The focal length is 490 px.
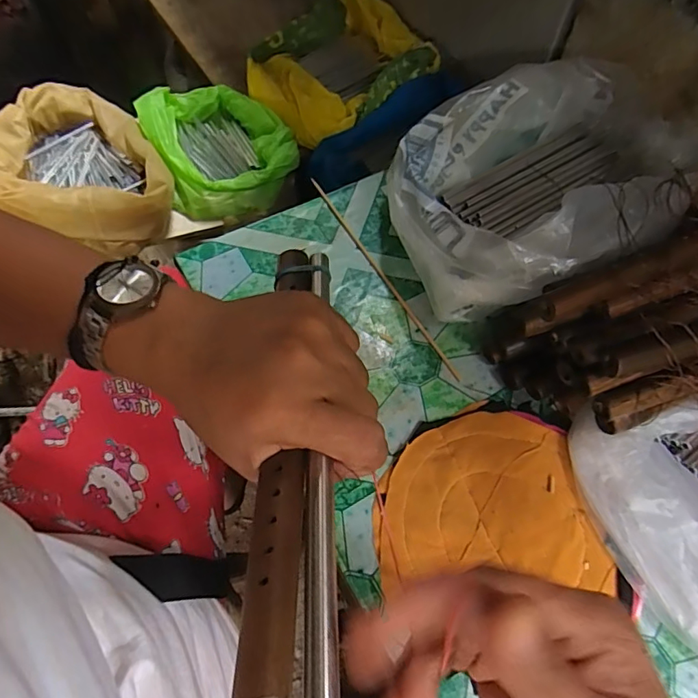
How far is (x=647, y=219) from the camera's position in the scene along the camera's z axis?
0.360m

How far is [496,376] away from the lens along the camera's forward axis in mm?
397

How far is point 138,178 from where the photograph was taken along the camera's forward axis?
65.8cm

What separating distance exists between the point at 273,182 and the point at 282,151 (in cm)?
3.9

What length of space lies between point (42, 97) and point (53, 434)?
0.489 meters

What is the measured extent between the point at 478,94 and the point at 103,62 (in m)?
0.942

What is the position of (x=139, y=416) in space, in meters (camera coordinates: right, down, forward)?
(-0.190, 0.061, 0.444)

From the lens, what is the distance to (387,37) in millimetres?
730

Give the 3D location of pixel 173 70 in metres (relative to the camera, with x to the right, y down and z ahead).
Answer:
(-0.412, -0.654, 1.151)

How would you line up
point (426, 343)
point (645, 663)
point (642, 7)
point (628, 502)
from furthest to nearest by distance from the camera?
point (642, 7) → point (426, 343) → point (628, 502) → point (645, 663)

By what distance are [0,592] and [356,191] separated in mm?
406

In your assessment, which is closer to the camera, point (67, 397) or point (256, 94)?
point (67, 397)

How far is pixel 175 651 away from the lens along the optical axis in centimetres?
29.2

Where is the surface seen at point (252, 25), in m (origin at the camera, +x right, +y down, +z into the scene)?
(-0.162, -0.546, 0.824)

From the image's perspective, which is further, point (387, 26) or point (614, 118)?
point (387, 26)

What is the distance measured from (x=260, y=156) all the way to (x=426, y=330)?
0.390 meters

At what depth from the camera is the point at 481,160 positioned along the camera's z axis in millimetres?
458

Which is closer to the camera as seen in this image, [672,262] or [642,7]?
[672,262]

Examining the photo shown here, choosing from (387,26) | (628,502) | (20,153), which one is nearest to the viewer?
(628,502)

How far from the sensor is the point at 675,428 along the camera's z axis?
13.40 inches

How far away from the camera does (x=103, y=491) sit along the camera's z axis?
16.26 inches

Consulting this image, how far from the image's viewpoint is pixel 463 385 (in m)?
0.394

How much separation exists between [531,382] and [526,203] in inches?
6.50
